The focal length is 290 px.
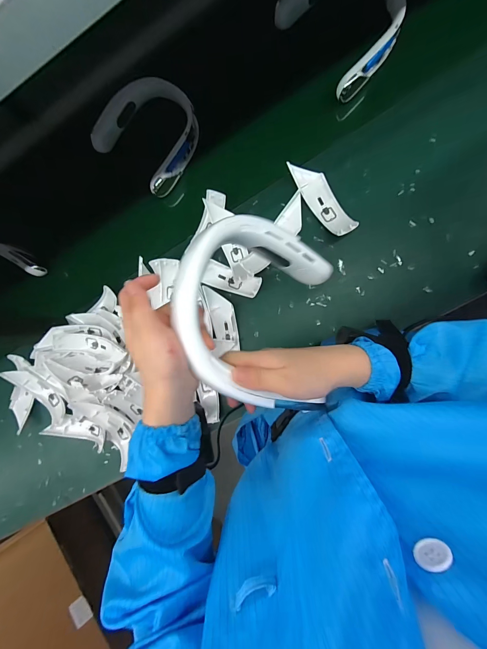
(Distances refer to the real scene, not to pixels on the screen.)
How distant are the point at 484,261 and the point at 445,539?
0.541 metres

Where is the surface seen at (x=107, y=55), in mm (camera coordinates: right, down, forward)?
(-316, -627, 664)

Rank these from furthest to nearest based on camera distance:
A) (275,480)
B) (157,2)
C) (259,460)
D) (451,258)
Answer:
1. (157,2)
2. (451,258)
3. (259,460)
4. (275,480)

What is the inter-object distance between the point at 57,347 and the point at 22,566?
2.003ft

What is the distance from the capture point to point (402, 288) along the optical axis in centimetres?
54.9

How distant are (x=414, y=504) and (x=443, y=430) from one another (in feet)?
0.189

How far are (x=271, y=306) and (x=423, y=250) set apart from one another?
30.6 cm

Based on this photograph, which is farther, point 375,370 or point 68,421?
point 68,421

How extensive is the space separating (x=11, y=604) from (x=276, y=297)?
0.981 meters

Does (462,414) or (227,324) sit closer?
(462,414)

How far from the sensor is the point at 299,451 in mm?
301

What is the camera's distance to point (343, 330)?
0.353 metres

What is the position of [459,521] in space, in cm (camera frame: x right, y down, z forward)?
(13.3, 12.2, 17.6)

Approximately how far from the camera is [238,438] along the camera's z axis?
50.8 cm

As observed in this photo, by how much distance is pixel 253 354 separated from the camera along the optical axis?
0.299 m

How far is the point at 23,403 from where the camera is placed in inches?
27.17

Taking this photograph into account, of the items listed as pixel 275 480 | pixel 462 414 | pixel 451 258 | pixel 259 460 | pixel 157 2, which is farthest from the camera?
pixel 157 2

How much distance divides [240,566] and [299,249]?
0.317m

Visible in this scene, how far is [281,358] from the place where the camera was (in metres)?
0.283

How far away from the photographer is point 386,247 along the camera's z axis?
1.817ft

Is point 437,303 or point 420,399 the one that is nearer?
point 420,399

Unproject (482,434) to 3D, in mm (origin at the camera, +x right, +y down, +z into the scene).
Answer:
(165, 75, 196)

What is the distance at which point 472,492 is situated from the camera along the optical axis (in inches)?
7.25
